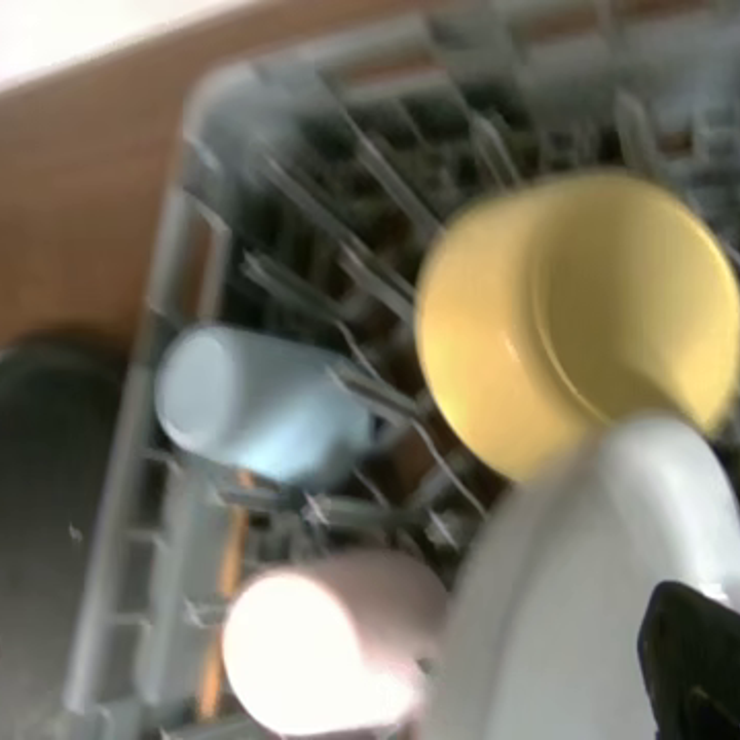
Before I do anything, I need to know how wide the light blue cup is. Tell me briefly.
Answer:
About 6.0 cm, judging by the image.
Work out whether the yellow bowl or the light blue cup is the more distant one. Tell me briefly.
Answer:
Probably the light blue cup.
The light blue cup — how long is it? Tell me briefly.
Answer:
close to 10.7 cm
